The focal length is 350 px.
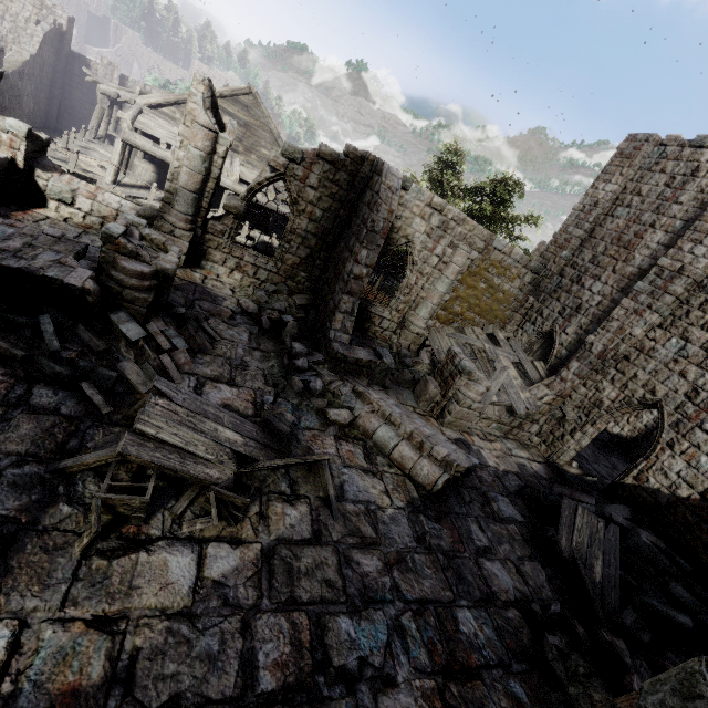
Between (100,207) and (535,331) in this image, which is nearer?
(100,207)

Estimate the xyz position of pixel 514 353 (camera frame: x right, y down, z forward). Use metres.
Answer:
(7.22, -0.02, 15.88)

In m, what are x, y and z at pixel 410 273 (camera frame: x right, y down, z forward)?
(2.41, -3.39, 14.95)

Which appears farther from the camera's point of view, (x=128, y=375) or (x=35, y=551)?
(x=128, y=375)

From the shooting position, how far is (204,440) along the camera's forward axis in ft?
19.2

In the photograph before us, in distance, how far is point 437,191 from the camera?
72.0 ft

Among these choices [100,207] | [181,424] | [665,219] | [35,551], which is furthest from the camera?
[665,219]

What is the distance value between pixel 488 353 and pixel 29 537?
49.3 feet

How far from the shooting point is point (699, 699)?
2.46 m

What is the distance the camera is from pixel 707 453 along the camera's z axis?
397 inches

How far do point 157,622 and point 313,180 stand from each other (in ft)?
39.5

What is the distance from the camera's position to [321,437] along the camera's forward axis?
8.35 meters

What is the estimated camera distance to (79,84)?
2709 centimetres

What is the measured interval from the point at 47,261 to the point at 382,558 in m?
8.14

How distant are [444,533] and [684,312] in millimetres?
10930

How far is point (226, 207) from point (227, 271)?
2261 mm

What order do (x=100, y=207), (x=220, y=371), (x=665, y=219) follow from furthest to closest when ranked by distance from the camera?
(x=665, y=219)
(x=100, y=207)
(x=220, y=371)

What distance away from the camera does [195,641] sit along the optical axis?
13.7 ft

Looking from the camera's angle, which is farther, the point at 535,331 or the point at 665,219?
the point at 535,331

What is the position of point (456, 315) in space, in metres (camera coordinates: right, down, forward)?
(4.77, -1.78, 16.48)

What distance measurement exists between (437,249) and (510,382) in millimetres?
6131

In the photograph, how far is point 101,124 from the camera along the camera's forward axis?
21.1 metres

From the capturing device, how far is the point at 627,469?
38.0 feet
